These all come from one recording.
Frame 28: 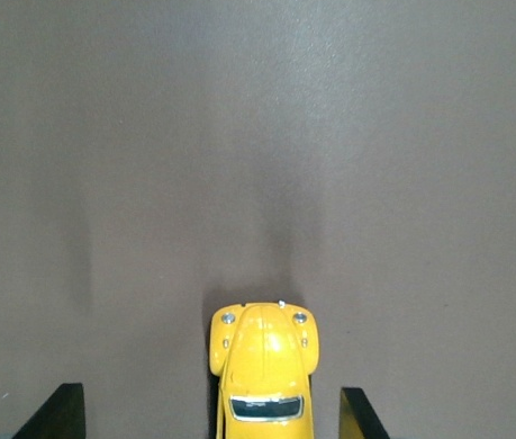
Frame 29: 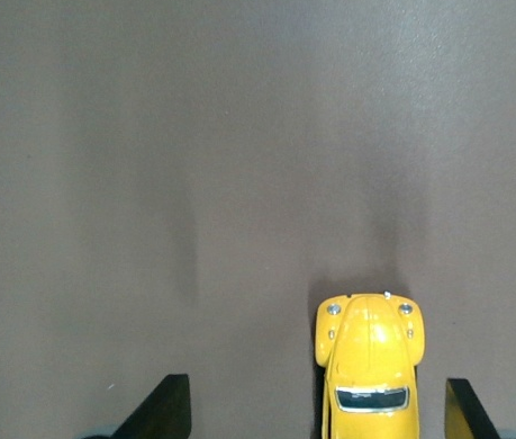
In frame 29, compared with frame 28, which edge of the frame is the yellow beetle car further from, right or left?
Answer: Left
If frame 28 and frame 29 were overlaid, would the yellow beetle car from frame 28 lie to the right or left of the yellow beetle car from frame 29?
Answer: Left
